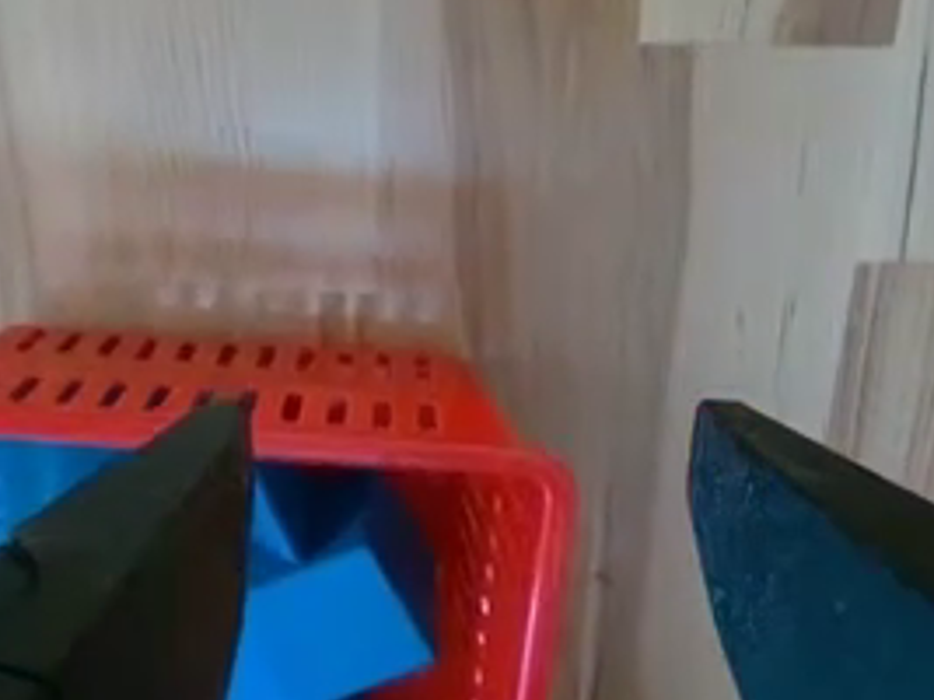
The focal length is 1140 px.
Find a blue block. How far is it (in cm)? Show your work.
Pixel: (334, 635)
Edge pixels: (272, 672), (428, 555)
Apparent span = sqrt((428 - 272)^2 + (672 - 555)^2) = 195 px
Real span ≈ 3.7 cm
Depth = focal length * real span / apparent span = 1140 * 3.7 / 195 = 21.6 cm
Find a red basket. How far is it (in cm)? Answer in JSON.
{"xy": [358, 407], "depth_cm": 18.8}
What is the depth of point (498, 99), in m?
0.206
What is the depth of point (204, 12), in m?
0.201
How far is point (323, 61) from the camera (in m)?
0.204
